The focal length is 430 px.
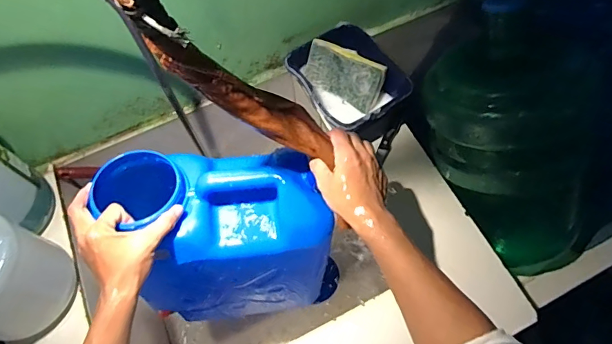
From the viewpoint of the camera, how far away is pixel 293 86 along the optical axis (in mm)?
917

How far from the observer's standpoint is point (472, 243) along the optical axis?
0.72 m

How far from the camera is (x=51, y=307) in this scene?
653mm

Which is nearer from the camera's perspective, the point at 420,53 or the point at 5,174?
the point at 5,174

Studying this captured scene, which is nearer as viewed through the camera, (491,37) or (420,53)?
(491,37)

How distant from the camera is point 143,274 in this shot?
1.705 ft

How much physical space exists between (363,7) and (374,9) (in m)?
0.03

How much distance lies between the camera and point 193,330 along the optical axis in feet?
3.41

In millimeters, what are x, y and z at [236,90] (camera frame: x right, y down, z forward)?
(-72, -86, 445)

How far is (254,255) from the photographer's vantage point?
60.3 centimetres

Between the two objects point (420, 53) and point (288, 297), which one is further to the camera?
point (420, 53)

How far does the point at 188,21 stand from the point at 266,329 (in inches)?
28.01

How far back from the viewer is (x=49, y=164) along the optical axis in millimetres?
808

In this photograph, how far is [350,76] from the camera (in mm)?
784

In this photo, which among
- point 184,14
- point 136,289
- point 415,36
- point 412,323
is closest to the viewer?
point 412,323

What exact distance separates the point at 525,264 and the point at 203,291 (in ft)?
1.98

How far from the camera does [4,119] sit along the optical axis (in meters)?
0.72

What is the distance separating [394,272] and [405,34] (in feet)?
2.22

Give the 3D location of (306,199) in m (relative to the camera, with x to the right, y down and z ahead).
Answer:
(0.002, 0.037, 0.590)

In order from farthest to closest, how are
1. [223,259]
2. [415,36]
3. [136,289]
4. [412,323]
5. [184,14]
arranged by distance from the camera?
[415,36]
[184,14]
[223,259]
[136,289]
[412,323]

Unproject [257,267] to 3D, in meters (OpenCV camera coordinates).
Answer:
(-0.071, 0.140, 0.632)

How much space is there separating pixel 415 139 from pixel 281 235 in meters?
0.34

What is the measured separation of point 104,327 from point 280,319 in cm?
59.3
